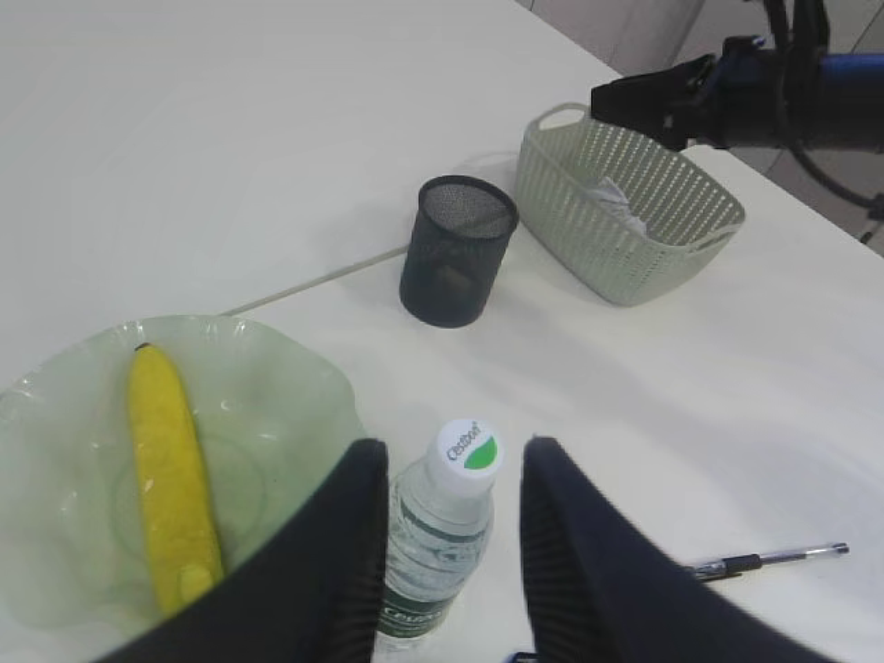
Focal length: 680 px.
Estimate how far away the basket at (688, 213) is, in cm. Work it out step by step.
Physical size ≈ 21.3 cm
Edges: (527, 129), (697, 271)
Size in pixels = √((697 - 527)² + (271 - 129)²) = 222 px
Depth = focal length · physical size / size in pixels = 680 · 21.3 / 222 = 65.2 cm
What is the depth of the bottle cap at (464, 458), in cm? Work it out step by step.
Physical size ≈ 3.3 cm
Edges: (450, 492), (481, 421)
Size in pixels = √((481 - 450)² + (492 - 421)²) = 77 px
Depth = focal length · physical size / size in pixels = 680 · 3.3 / 77 = 29.1 cm
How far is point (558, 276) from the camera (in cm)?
67.3
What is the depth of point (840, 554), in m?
0.518
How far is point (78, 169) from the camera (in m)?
0.627
